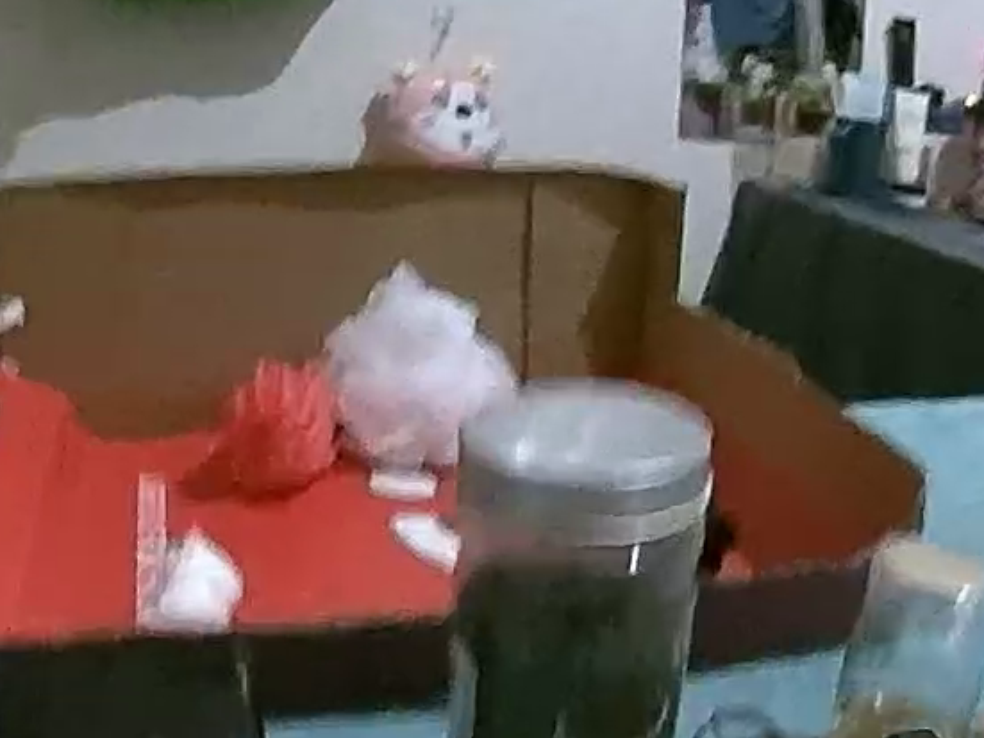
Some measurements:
> Image question: is the cardboard box at (161, 286) up or down from the red knit sponge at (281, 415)?
up
> Is the red knit sponge too wide for the jaws at an opening of 8.2 centimeters? (Y/N)
N
> For horizontal centring in the photo, must the red knit sponge travel left or right?
right
